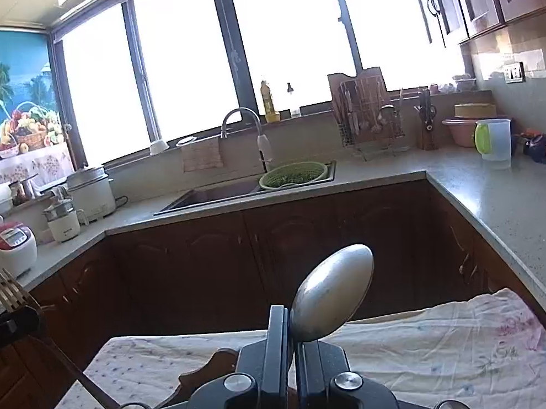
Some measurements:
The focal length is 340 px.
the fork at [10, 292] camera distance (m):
0.189
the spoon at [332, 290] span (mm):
38
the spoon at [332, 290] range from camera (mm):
105
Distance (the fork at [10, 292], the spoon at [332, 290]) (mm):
239
